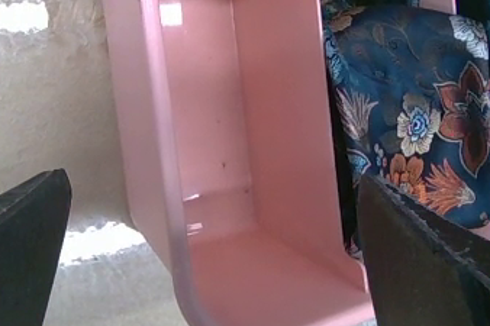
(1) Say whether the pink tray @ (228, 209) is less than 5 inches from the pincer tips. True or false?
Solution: true
